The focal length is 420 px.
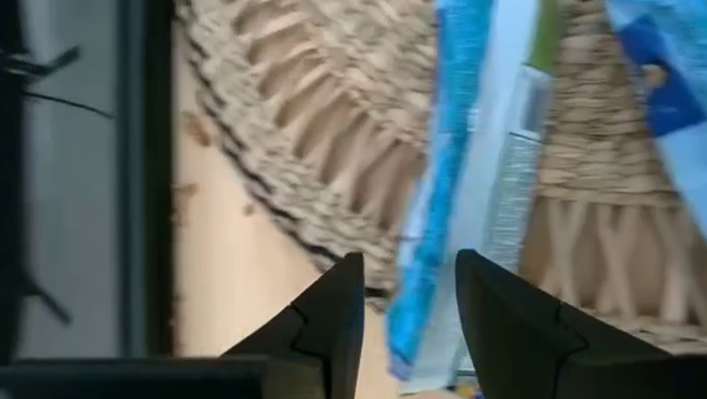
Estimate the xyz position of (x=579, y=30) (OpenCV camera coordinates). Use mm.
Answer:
(70, -53, 125)

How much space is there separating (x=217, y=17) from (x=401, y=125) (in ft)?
0.34

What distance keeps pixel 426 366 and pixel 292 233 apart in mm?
78

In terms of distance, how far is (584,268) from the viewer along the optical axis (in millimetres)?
125

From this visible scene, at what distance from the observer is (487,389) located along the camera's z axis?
8.5cm

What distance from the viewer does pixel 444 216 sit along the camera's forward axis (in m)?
0.11

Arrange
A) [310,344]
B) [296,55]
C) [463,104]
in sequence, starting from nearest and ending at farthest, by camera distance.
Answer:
[310,344], [463,104], [296,55]

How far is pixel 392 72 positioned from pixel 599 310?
0.343ft

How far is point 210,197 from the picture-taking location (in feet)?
0.64

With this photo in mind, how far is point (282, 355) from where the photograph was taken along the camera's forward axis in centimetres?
5.8

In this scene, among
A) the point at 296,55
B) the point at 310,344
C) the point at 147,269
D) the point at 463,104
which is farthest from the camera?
the point at 147,269

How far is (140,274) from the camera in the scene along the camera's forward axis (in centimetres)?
19.7

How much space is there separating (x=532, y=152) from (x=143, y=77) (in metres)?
0.18

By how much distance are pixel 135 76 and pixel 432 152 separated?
0.525 ft

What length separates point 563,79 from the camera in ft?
0.41

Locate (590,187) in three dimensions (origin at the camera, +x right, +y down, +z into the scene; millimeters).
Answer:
(72, -4, 123)

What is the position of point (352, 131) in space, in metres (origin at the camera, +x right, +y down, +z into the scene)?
(0.000, -0.026, 0.159)

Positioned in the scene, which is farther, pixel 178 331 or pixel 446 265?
pixel 178 331

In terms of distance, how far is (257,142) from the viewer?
179 mm

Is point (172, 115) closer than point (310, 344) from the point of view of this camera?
No

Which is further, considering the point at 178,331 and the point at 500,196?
the point at 178,331

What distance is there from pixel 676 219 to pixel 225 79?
0.580ft

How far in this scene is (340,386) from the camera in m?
0.07
